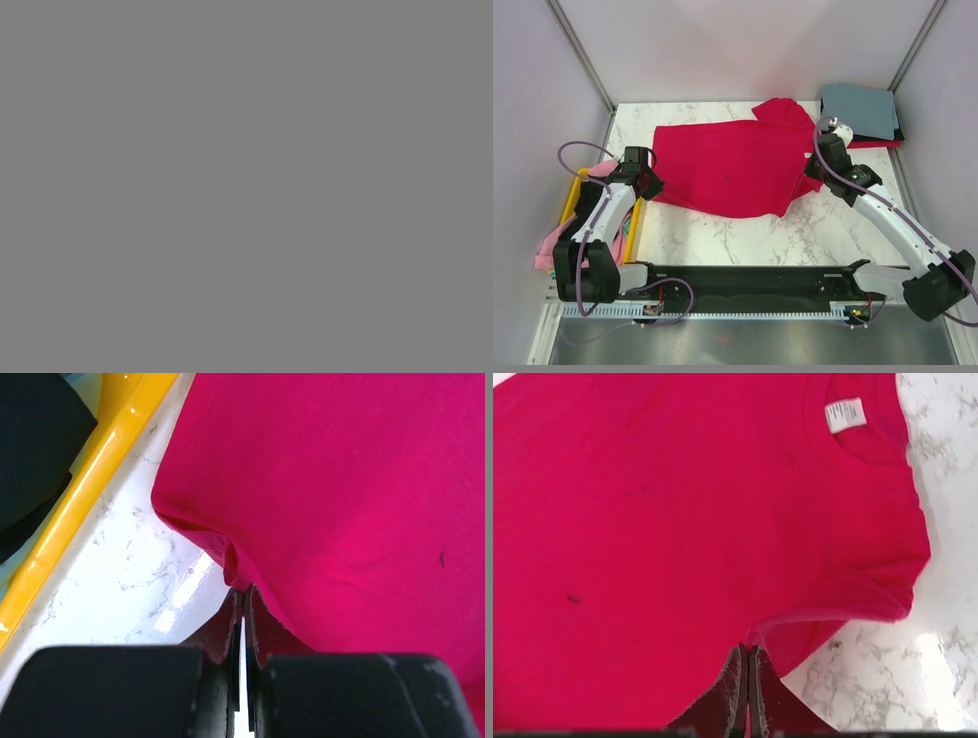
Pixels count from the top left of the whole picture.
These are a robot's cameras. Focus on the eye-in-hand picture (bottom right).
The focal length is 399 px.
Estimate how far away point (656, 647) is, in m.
0.382
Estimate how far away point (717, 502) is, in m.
0.364
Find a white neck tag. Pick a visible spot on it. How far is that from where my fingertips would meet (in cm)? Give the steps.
Where the fingertips would meet: pixel (749, 658), depth ≈ 14.9 cm
White neck tag: pixel (844, 415), depth ≈ 32.9 cm
Ahead = object depth − fingertip depth = 32.9 − 14.9 = 18.0 cm
Right of the fingertips ≈ 7.7 cm
Down from the fingertips ≈ -17.7 cm
Straight-line distance = √(ahead² + right² + down²) = √(18.0² + 7.7² + (-17.7)²) = 26.4 cm
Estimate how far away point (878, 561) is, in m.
0.321
